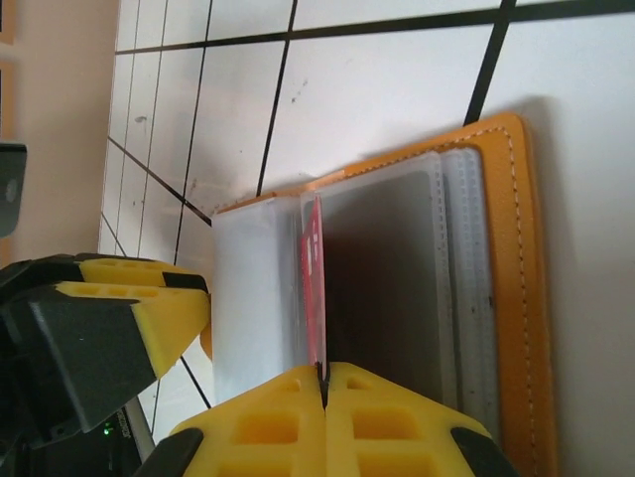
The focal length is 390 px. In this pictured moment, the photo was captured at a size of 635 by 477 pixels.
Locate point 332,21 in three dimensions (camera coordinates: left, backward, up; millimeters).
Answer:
(-6, -144, 82)

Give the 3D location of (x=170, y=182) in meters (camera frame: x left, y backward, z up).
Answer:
(0.110, -0.291, 0.045)

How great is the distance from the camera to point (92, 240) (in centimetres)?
58.4

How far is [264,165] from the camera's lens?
0.18 m

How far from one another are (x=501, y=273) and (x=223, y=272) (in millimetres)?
119

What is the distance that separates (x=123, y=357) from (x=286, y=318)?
0.240ft

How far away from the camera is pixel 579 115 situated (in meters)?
0.08

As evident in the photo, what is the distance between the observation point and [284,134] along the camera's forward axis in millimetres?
168

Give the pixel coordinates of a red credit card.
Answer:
(314, 288)

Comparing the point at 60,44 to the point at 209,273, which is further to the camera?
the point at 60,44

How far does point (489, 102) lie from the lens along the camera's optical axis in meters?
0.10

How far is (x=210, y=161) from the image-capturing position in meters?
0.23

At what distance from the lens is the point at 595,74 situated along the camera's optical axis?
7.8 cm

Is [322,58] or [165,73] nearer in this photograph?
[322,58]

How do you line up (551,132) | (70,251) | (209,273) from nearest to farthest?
(551,132)
(209,273)
(70,251)

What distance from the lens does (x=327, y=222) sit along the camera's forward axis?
127 millimetres

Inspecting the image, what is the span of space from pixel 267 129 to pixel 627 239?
0.471 feet
